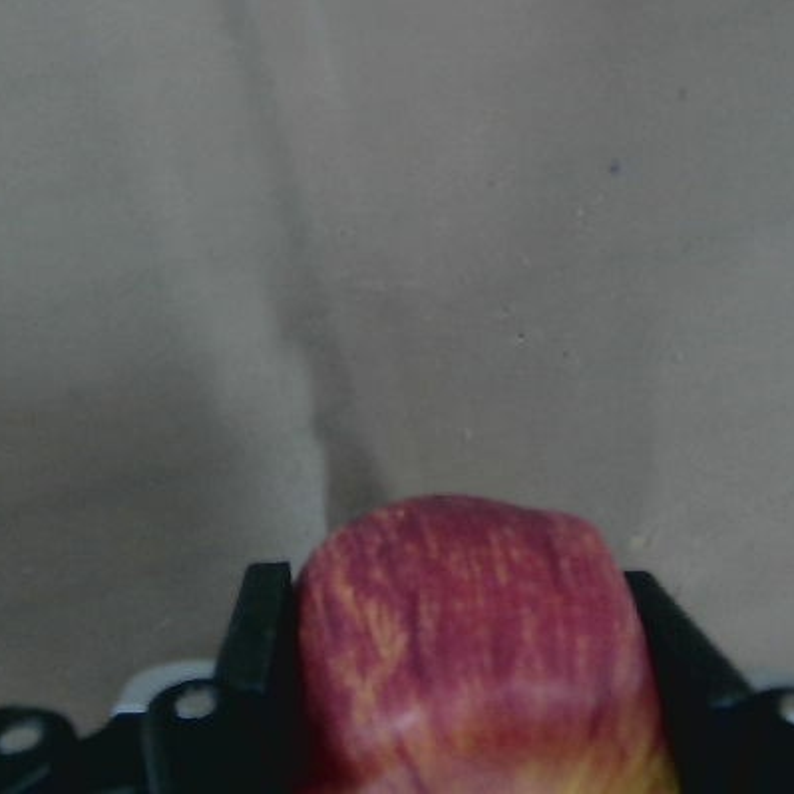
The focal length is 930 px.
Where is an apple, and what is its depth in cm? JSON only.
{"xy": [472, 653], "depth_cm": 12.1}
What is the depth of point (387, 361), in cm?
18.7
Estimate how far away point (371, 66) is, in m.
0.176
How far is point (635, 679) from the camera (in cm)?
12.3
